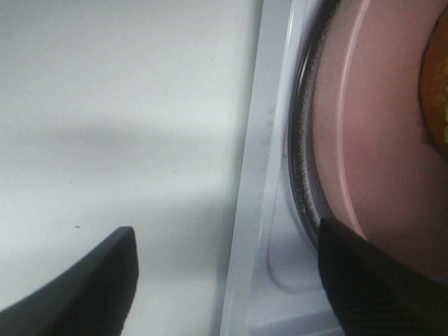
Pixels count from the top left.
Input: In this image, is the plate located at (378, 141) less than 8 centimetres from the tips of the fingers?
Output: no
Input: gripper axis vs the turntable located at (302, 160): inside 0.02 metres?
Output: no
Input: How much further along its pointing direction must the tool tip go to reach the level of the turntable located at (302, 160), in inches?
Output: approx. 2.8 inches
